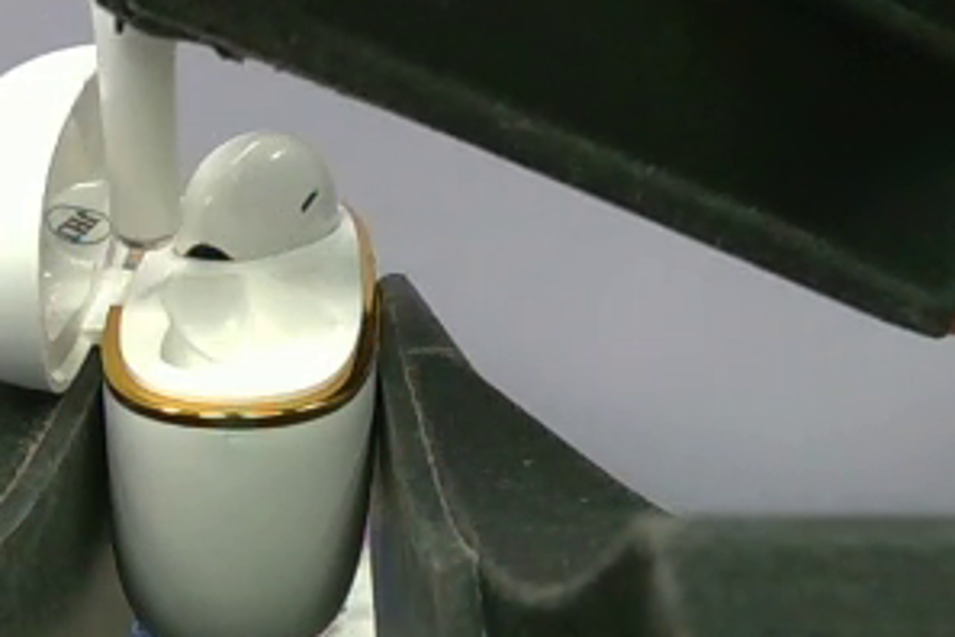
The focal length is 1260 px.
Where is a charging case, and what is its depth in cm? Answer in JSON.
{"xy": [233, 358], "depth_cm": 10.0}
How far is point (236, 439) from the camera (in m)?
0.095
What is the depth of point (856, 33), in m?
0.112
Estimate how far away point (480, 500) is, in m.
0.082
